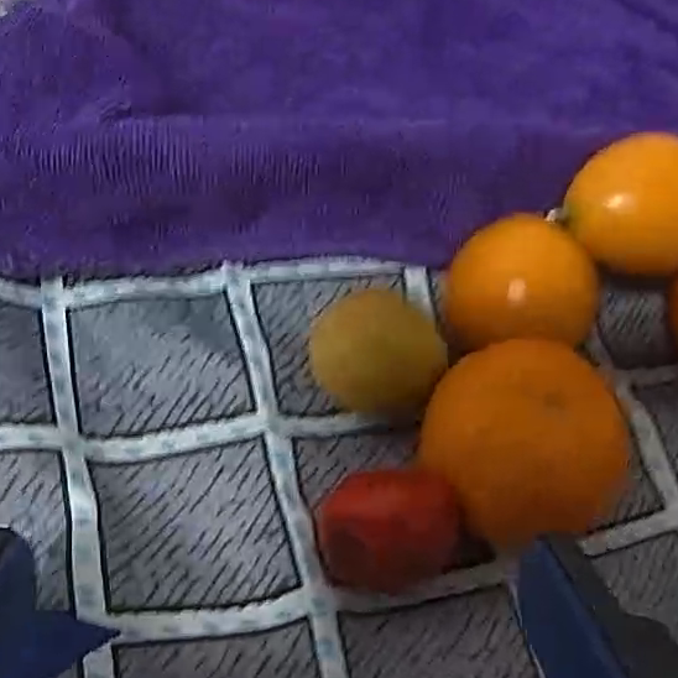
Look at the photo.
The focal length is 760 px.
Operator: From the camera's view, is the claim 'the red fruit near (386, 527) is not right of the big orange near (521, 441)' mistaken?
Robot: No.
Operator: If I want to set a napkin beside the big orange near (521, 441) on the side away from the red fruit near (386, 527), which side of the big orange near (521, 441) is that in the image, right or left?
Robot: Right.
